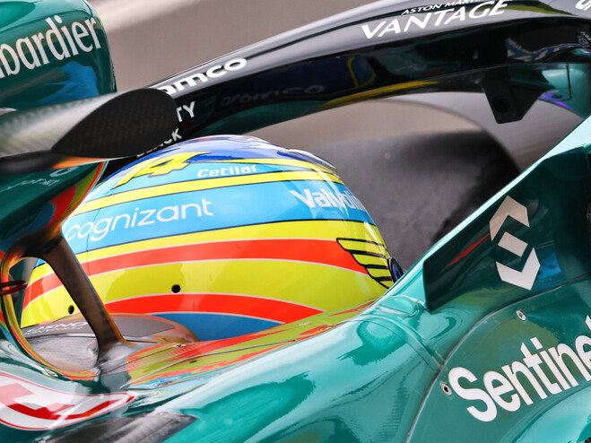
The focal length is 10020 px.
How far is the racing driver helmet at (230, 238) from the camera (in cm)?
965.9
